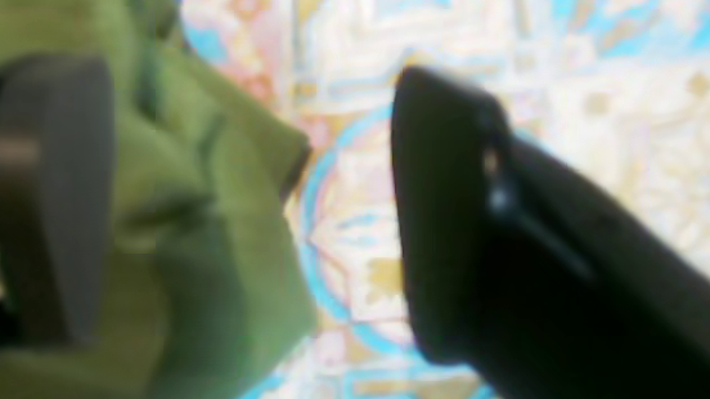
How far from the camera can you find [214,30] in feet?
0.822

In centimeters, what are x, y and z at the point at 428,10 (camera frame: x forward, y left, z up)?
(25.3, -2.5, 6.7)

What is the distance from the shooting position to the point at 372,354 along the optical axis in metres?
0.237

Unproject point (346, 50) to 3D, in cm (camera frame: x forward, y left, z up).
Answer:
(25.0, 0.4, 5.3)

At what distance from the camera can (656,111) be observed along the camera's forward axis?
0.818 ft

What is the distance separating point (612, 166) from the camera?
0.247m

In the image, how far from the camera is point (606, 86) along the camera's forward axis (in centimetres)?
25.0

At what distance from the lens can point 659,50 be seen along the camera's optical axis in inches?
9.92

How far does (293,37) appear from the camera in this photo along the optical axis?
0.822 feet

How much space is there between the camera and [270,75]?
24.9cm

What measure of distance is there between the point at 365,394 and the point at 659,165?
120 mm

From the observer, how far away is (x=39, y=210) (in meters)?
0.080

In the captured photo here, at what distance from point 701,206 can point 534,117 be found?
0.188 feet

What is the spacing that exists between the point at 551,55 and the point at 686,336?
201 mm

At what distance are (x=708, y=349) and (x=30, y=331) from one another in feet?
0.245

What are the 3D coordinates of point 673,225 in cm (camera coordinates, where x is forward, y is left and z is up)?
(24.5, -9.9, -0.7)
